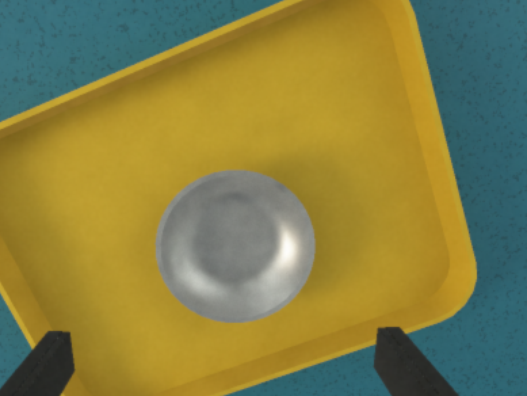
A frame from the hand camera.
1. how far to the tray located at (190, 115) from gripper tips in each direction
Use a full sentence.
From the current fingertip position, the tray is reached by moving 1.8 centimeters left, 6.7 centimeters up and 12.9 centimeters forward.
2. How far in front of the tool tip does pixel (260, 225) sit along the gripper's axis, ignoring sideways offset? Use a full sentence.
To be level with pixel (260, 225), the gripper must still advance 12.3 centimeters.
3. The bowl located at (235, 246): how far in front of the fingers, along the direction the hand points? Use a full sentence.
The fingertips would draw level with the bowl after a forward move of 12.3 centimeters.
4. Determine whether the gripper is lined up with pixel (260, 225) to a tolerance of 4 centimeters.
yep
5. Is the closest approach of the TCP's axis to pixel (186, 335) within 4 centimeters?
nope
6. How far do the fingertips need to slide left or right to match up with the bowl? Use a full sentence.
In the left-right direction, the bowl is displaced from the claw by 0.7 centimeters right.
7. How far is pixel (186, 335) in front of your fingers, counting only the gripper's forward direction? Use a full sentence.
Pixel (186, 335) lies ahead of the gripper tips, along the gripper axis, by 12.5 centimeters.
